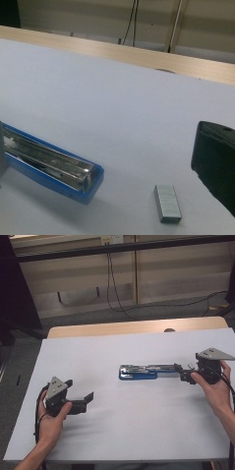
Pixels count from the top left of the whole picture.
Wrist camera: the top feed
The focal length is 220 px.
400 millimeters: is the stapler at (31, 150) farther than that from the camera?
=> No.
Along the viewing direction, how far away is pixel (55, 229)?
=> 143 millimeters.
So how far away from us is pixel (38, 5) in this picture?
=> 1407 millimeters.
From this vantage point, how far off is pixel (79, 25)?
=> 1426 millimeters.
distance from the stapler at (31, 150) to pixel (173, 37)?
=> 1364 millimeters.
